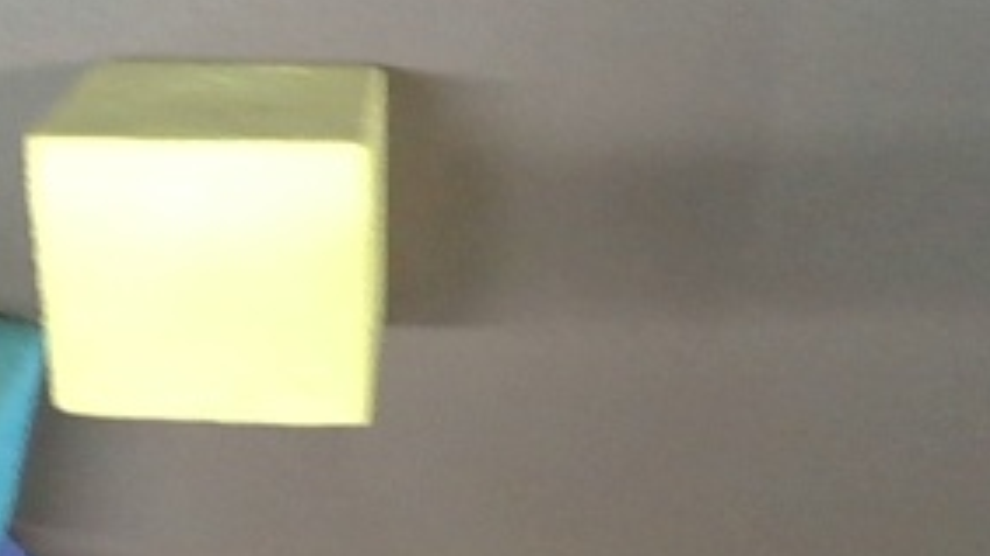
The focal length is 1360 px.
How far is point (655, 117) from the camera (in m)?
0.309
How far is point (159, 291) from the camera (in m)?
0.263
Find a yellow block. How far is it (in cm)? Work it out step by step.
Pixel: (201, 190)
Edge pixels: (35, 239), (381, 245)
Apparent size = √((381 - 35)² + (245 - 239)²) = 346 px
True size ≈ 6.6 cm
Distance = focal length × true size / apparent size = 1360 × 6.6 / 346 = 25.9 cm
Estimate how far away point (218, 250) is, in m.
0.259
